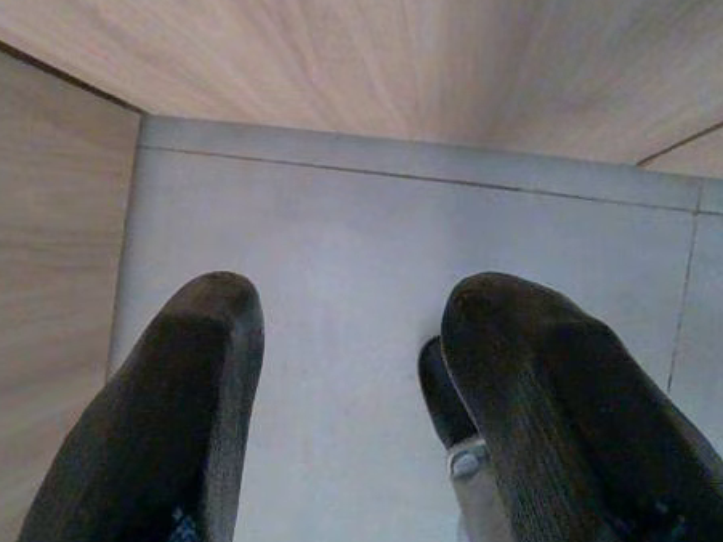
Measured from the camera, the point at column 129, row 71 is 469 mm away.
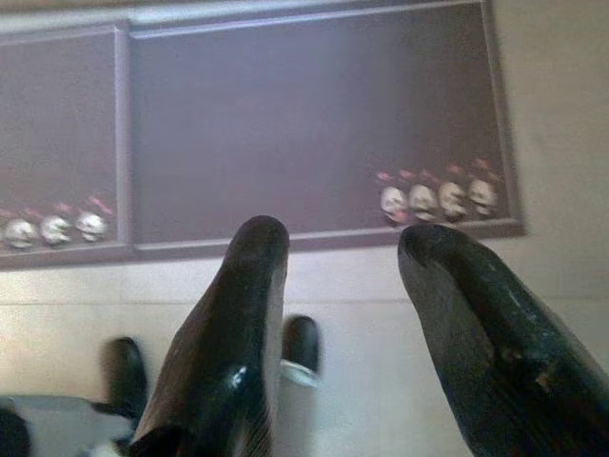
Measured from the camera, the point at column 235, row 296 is 64 mm away.
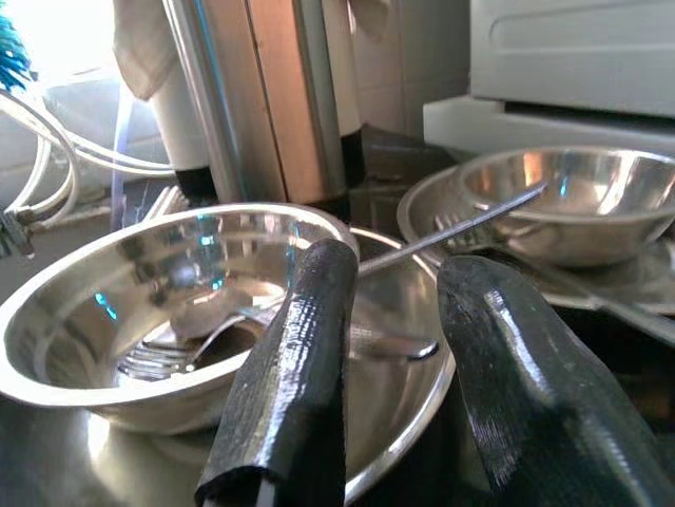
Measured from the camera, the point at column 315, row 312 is 69 mm away.
